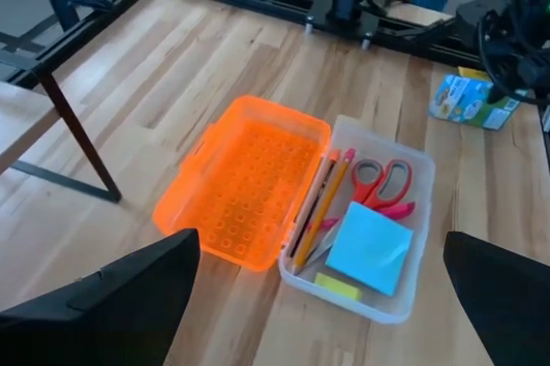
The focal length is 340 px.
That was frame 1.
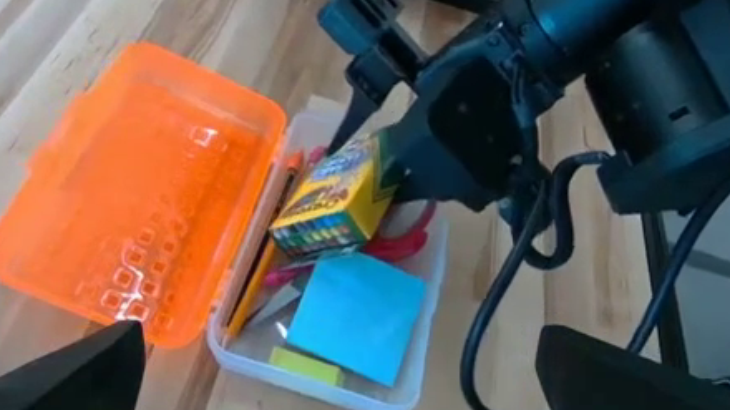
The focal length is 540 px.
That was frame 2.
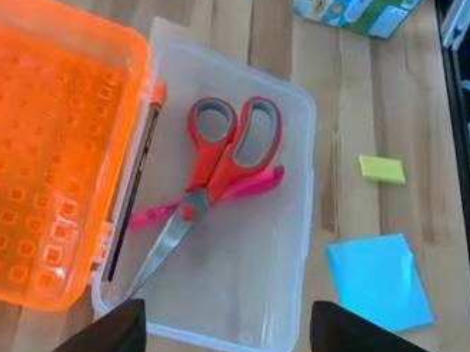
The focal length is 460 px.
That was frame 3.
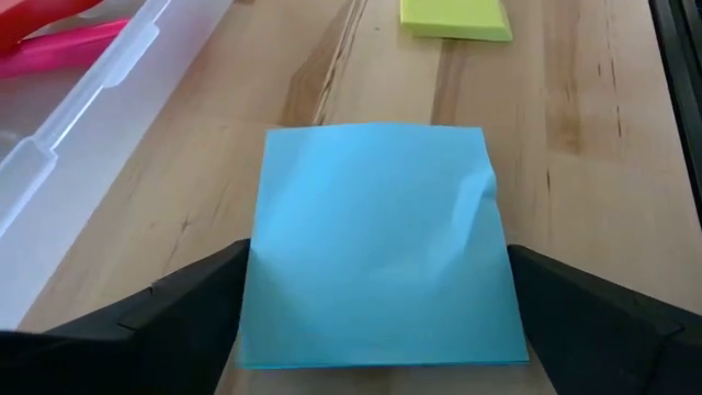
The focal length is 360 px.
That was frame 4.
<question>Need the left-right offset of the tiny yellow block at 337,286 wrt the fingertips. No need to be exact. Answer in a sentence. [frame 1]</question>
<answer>I'd say 28 mm right.</answer>
